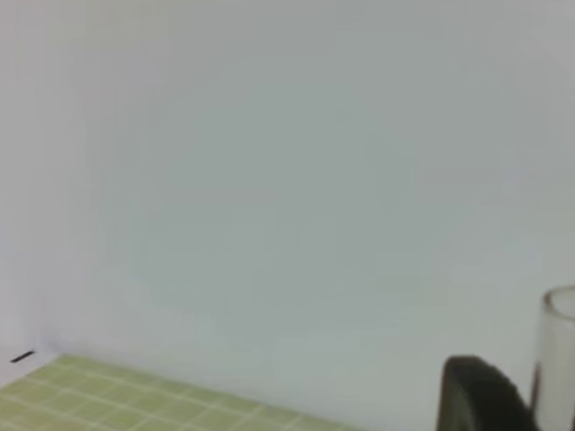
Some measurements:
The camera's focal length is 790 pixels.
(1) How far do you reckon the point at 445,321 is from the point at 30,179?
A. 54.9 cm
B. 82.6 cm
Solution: A
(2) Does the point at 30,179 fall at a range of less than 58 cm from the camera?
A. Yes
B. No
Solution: B
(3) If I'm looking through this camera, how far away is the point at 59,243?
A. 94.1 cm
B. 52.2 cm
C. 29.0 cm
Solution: A
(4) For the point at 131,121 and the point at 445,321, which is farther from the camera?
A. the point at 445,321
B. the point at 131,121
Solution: B
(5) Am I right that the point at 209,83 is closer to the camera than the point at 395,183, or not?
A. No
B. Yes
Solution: A
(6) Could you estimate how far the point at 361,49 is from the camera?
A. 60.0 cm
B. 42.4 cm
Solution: A
